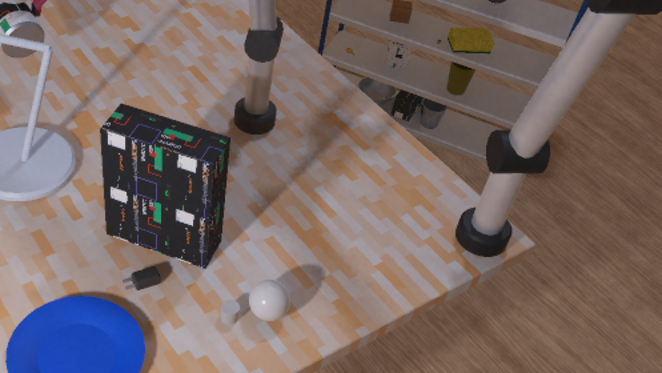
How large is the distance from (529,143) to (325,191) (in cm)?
34.5

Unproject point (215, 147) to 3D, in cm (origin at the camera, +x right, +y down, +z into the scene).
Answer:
(-15.1, -5.1, 106.5)

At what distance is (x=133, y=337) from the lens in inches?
41.85

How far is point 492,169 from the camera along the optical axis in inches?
46.86

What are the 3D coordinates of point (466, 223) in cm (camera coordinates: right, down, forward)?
(20.4, 5.6, 128.5)

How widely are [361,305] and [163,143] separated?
1.205 ft

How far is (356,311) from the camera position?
117.3cm

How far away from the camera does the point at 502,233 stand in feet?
4.200

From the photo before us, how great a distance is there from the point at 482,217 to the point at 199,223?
42.6 cm

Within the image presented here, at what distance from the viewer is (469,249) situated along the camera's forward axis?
4.208ft

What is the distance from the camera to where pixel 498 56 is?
250.1 cm

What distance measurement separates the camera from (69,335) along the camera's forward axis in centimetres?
105.9

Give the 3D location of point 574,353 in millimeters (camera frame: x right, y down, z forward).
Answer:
(613, 425, 2168)

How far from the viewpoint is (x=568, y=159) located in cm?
272.9

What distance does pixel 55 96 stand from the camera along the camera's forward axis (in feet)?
4.615
